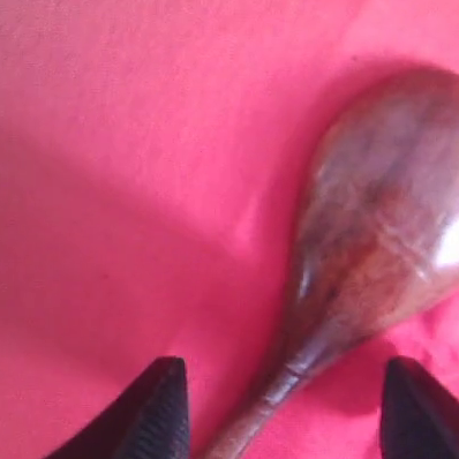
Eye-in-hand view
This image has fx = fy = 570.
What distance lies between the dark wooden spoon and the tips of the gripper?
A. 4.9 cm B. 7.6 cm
A
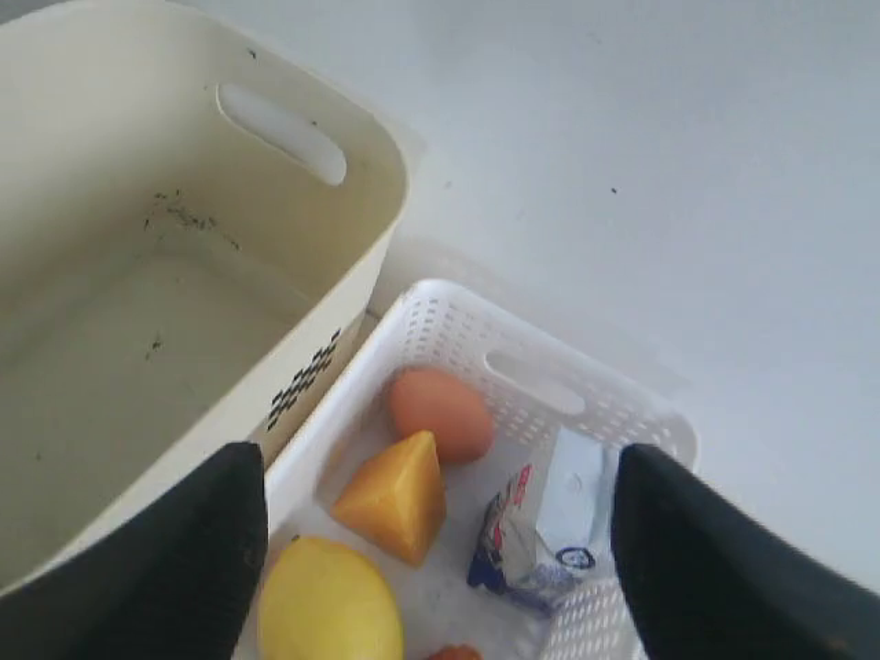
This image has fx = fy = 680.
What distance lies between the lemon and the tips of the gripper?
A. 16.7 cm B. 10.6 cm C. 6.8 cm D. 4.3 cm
A
